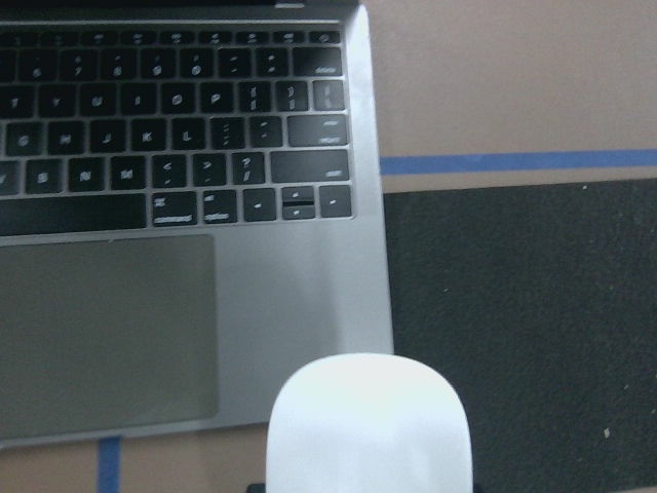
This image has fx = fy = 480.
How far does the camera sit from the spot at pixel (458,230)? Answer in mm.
256 mm.
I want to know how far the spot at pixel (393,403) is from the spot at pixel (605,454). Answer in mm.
165 mm.
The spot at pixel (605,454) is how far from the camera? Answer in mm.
248 mm.
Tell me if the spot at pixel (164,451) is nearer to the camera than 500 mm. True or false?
True.
